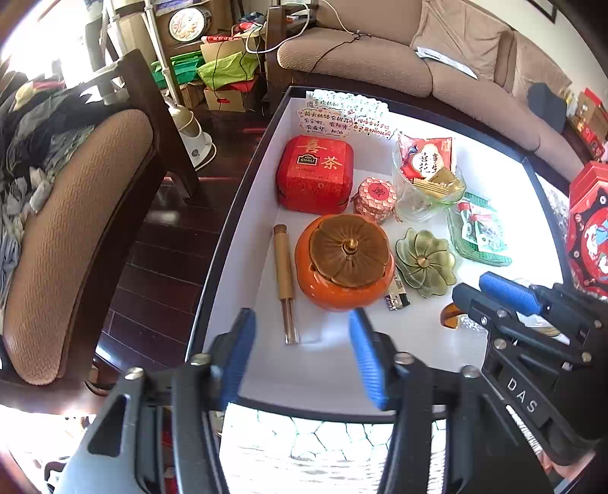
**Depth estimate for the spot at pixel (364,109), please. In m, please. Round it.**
0.22 m

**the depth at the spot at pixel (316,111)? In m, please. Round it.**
0.23 m

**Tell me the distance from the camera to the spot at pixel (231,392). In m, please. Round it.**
0.07 m

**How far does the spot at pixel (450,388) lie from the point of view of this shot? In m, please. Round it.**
0.06 m

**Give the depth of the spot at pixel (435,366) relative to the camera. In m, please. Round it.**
0.20 m

